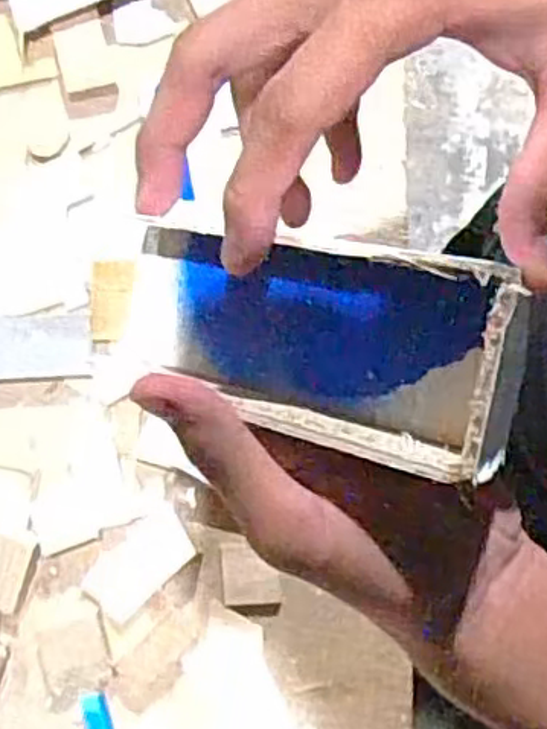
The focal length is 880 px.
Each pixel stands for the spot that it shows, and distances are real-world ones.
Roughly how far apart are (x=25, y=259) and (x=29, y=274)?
0.49 inches

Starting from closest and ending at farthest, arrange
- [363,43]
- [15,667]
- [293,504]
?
[363,43], [293,504], [15,667]

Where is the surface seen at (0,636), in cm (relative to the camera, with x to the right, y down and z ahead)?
(-19.7, 19.6, 64.0)

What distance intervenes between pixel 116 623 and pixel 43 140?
37.3cm

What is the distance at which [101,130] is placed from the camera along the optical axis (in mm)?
685

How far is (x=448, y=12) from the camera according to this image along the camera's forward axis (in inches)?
9.04

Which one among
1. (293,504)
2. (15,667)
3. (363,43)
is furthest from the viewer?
(15,667)

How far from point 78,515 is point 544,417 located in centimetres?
37.4

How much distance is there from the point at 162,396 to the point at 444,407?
3.23 inches

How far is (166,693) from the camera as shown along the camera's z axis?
64.0 centimetres

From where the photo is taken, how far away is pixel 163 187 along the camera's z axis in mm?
270

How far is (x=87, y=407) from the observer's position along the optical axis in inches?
26.37

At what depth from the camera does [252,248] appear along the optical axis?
0.24m

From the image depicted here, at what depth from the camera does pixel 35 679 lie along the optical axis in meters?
0.64

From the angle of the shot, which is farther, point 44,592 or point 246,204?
point 44,592

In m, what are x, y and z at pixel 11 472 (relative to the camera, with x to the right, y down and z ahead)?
(-0.195, 0.080, 0.650)

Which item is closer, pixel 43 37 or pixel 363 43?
pixel 363 43

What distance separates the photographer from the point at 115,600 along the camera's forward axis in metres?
0.64

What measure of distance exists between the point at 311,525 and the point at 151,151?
0.12 m

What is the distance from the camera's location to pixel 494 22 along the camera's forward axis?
0.23m

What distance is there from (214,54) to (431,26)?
0.208 feet

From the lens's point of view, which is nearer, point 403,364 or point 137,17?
point 403,364

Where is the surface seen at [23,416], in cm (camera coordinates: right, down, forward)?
(-19.0, 3.9, 66.4)
